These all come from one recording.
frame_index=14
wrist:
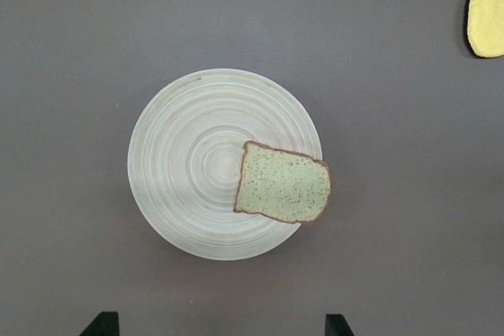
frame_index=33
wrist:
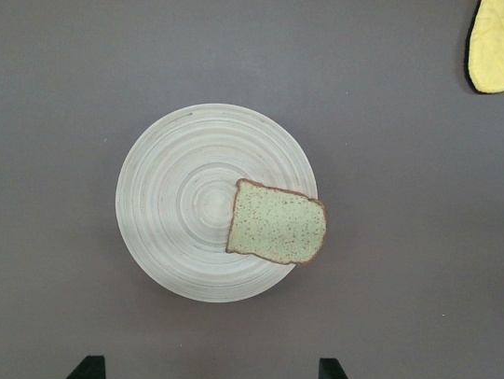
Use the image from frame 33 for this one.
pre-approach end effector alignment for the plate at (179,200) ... 0.080 m to the left and 0.070 m up
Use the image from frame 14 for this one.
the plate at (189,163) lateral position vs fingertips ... 0.081 m to the left
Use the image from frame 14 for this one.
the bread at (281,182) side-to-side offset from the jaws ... 0.065 m to the right
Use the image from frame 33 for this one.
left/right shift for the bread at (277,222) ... 0.070 m to the right
